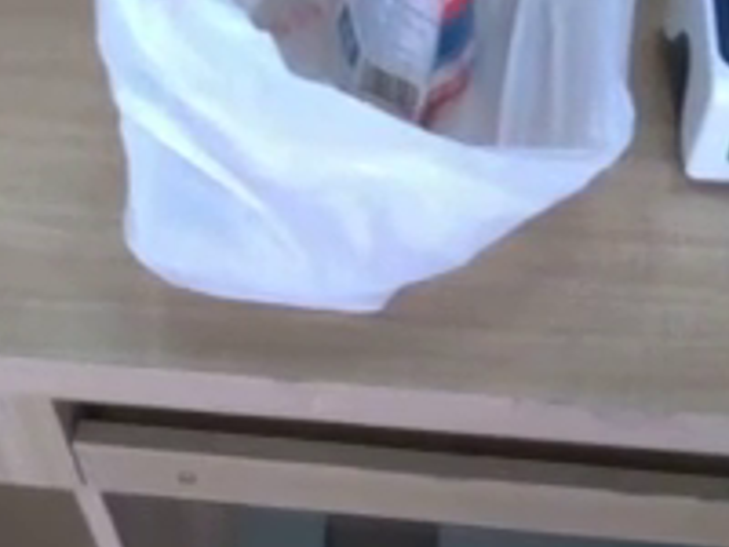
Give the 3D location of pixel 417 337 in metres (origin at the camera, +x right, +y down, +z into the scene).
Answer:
(0.020, 0.027, 0.487)

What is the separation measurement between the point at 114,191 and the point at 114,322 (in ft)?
0.234

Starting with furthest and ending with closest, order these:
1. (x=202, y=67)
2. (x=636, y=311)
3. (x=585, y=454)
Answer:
(x=585, y=454), (x=636, y=311), (x=202, y=67)

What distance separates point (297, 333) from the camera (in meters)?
0.486

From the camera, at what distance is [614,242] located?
52.2 cm

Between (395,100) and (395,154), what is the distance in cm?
11.5

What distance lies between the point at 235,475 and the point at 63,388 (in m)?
0.121

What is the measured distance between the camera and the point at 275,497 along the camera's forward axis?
0.584 m

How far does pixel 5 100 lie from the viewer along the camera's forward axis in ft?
1.842

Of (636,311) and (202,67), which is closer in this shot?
(202,67)

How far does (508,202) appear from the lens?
46.1cm

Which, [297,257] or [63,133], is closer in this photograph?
[297,257]

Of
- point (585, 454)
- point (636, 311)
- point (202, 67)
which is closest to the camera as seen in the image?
point (202, 67)

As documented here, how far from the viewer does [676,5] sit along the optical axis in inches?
22.39

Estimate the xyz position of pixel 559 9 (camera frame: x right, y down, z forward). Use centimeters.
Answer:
(8.1, -11.1, 53.4)

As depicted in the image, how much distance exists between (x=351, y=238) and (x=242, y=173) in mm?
48

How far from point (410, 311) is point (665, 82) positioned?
18.2 centimetres

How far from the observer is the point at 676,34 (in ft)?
1.857

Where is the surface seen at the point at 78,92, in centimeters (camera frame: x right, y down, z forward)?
(-13.3, -8.2, 56.7)

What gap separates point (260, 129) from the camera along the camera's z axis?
43.3 centimetres

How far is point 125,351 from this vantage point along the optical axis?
0.477 m

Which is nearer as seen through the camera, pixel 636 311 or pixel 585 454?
pixel 636 311

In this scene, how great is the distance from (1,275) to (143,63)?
0.120 m
